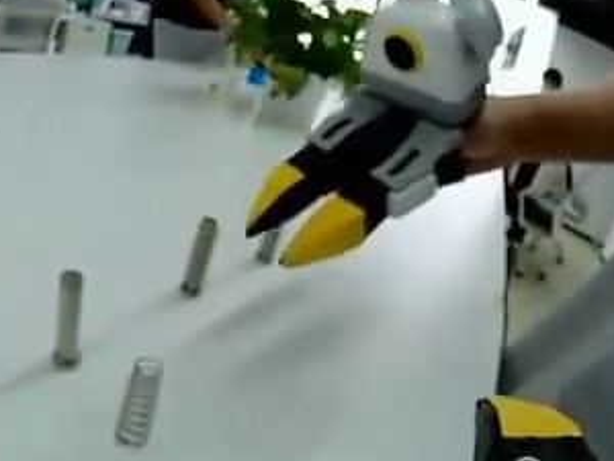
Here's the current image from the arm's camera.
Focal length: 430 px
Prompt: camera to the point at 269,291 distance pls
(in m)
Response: 0.336

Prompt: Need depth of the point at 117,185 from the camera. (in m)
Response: 0.407

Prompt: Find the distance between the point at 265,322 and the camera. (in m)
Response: 0.299

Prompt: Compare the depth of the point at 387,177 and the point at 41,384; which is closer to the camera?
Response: point at 41,384

